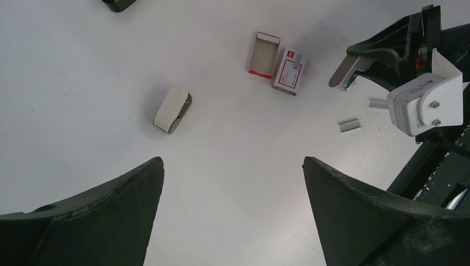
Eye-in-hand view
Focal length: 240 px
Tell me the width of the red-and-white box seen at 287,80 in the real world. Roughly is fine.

4 cm.

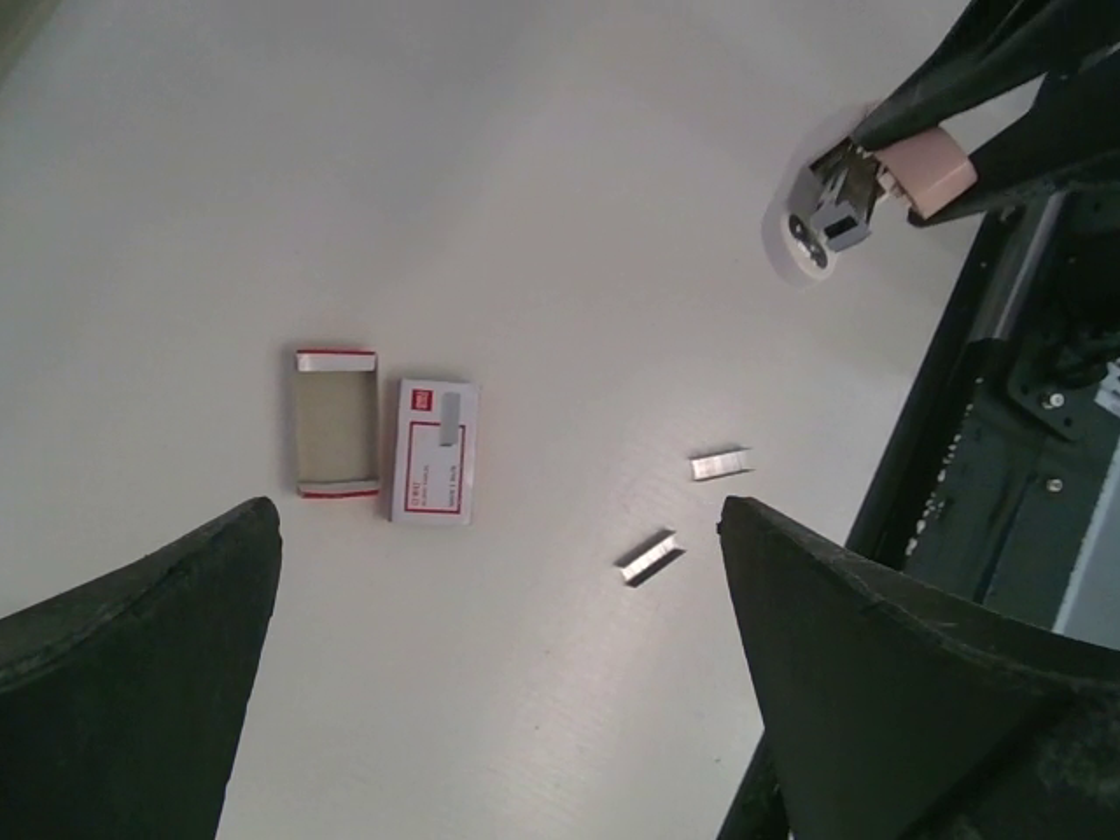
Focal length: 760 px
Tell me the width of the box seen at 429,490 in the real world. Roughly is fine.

4 cm.

